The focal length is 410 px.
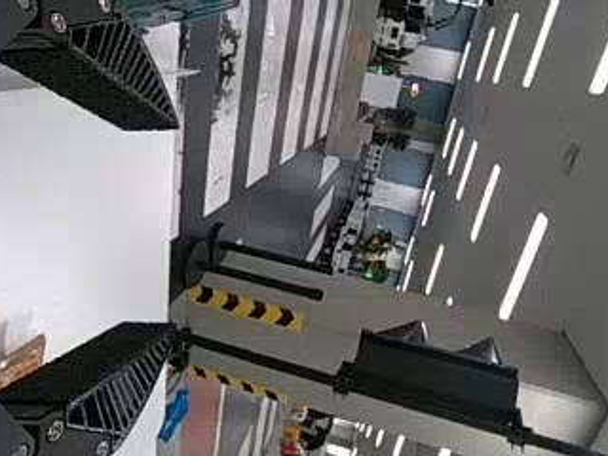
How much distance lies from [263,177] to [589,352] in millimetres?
2876

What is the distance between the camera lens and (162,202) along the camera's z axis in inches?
28.35

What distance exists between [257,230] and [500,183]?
372.0 centimetres

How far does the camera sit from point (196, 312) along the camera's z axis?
9.471ft

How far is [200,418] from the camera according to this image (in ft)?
12.220

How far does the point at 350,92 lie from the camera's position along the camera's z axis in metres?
6.956

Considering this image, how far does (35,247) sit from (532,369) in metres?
2.884

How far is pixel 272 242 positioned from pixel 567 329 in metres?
3.021

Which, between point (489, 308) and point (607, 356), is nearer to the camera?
point (607, 356)

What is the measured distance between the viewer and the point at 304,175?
5720mm

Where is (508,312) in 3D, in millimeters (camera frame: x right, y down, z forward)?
(2163, 897, 4274)

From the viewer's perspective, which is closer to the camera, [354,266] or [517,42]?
[517,42]

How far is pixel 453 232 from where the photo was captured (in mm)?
8214

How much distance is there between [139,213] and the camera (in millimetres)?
661

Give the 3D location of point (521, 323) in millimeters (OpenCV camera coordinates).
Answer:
(1667, 737, 3088)

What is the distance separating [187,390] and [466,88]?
11326 mm

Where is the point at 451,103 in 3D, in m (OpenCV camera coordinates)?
(5.107, -4.328, 14.061)

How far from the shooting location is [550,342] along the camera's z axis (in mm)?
2901

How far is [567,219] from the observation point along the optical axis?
11.364 feet

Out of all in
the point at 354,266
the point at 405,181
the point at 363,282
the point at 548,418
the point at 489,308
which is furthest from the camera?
the point at 405,181

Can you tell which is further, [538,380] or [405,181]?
[405,181]

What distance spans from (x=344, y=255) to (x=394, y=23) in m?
5.275

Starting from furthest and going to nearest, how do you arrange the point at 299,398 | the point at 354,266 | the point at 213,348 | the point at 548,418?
the point at 354,266
the point at 299,398
the point at 548,418
the point at 213,348
